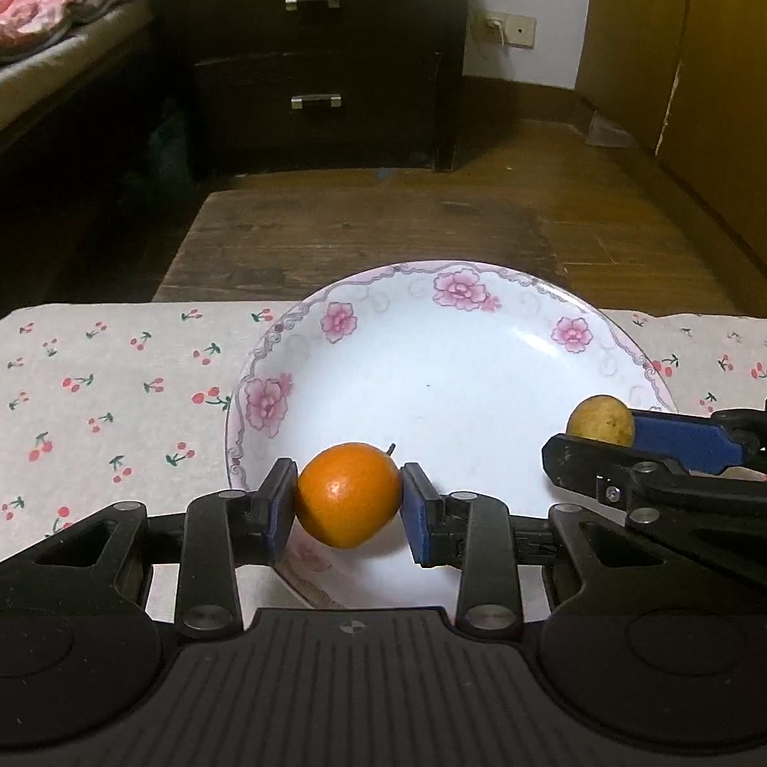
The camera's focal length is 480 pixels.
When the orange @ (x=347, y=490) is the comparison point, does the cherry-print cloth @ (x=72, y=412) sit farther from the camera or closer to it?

farther

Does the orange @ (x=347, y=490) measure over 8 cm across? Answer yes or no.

no

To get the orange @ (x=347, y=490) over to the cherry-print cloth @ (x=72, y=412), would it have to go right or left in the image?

left

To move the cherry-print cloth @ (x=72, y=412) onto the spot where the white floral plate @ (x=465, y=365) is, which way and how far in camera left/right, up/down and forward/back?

right: 19.8 cm, then up: 2.4 cm, then forward: 0.9 cm

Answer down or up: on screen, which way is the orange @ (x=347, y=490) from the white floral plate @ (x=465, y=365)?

down

